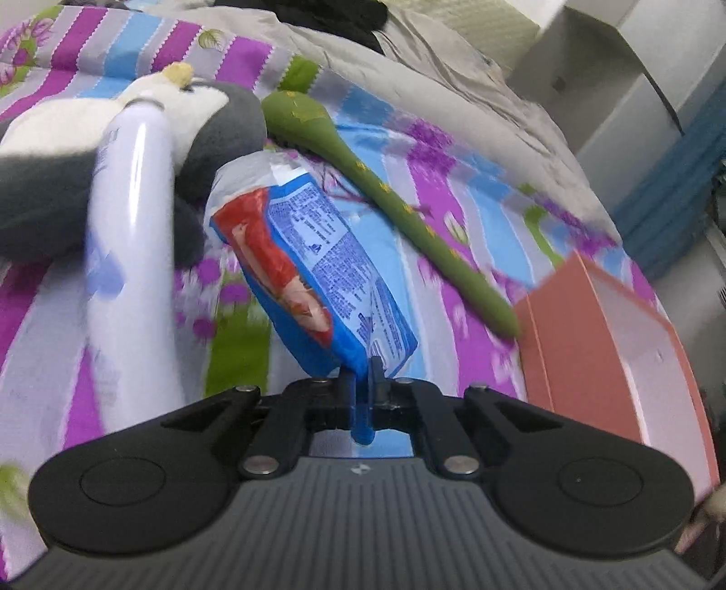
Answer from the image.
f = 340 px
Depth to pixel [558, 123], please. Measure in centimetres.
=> 170 cm
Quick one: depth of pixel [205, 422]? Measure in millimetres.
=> 75 mm
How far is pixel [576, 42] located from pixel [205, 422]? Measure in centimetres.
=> 240 cm
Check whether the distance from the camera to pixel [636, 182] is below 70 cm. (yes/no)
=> no
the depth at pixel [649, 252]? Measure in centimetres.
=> 167 cm
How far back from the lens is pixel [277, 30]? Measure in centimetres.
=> 42 cm
